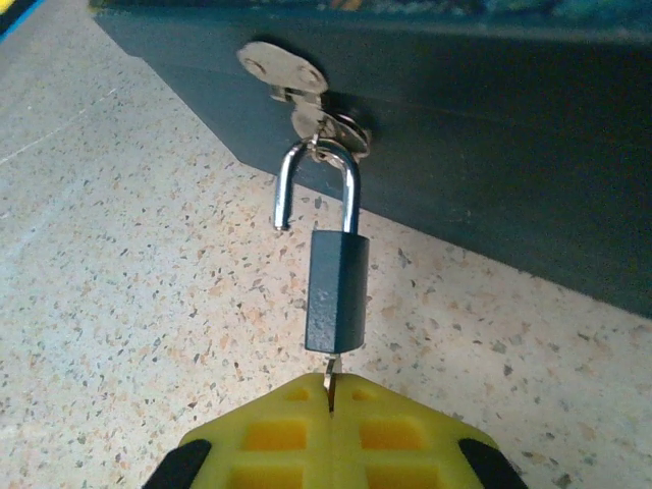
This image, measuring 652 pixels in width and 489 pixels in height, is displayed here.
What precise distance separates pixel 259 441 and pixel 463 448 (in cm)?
3.6

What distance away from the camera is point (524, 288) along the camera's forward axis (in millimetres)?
103

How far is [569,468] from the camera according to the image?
83 millimetres

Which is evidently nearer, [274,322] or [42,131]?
[274,322]

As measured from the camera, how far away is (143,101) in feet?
0.789

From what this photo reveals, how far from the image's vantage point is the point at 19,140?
0.973 feet

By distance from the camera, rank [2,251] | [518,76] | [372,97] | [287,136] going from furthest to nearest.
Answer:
[2,251], [287,136], [372,97], [518,76]

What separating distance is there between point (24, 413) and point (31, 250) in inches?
3.76

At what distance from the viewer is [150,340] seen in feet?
0.488

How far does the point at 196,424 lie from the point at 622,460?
0.366ft

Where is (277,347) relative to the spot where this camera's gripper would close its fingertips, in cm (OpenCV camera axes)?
(-1.7, -0.3, 3.2)

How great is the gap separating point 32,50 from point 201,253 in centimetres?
39.0

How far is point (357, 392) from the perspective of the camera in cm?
8.2

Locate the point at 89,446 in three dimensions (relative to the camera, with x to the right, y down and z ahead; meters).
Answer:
(-0.084, 0.070, 0.139)

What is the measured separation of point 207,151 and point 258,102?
95 millimetres

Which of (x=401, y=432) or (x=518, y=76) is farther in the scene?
(x=401, y=432)

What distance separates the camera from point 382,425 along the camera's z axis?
7.1cm

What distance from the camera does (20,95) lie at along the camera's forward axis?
344mm

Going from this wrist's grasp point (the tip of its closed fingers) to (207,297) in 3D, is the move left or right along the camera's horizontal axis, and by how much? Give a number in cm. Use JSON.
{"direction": "left", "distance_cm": 4.6}

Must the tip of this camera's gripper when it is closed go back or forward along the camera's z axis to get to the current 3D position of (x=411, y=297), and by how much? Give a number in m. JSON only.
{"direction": "forward", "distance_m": 0.022}

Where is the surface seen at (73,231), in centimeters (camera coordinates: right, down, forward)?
(-13.2, -0.9, 20.6)

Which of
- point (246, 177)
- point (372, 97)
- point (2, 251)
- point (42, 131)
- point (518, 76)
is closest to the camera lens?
point (518, 76)

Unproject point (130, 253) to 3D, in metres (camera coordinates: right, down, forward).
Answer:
(-0.088, 0.002, 0.178)

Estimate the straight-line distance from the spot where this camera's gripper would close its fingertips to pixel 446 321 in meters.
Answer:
0.037

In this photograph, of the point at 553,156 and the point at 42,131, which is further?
the point at 42,131

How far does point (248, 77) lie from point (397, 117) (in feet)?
0.130

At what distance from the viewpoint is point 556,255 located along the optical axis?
3.43 inches
